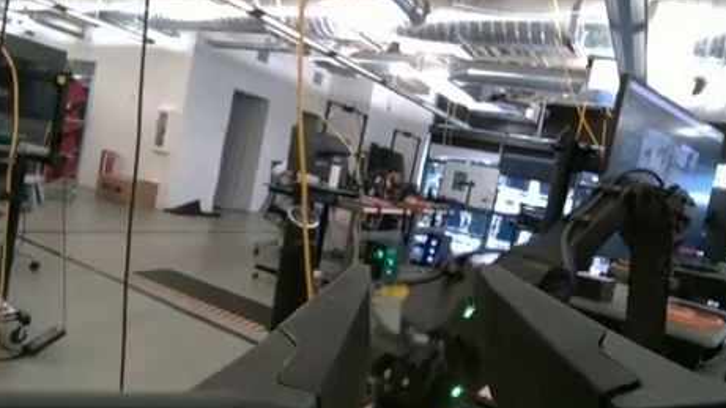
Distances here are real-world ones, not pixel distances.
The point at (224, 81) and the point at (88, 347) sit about 4.61 metres from each other.
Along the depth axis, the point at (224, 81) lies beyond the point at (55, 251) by 2.19 metres.
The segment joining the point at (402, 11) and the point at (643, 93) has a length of 3.69 metres.
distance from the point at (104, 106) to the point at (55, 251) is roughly 2.46 metres
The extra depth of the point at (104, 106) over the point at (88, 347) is 3.48 metres.
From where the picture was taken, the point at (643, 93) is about 1.19 metres away.
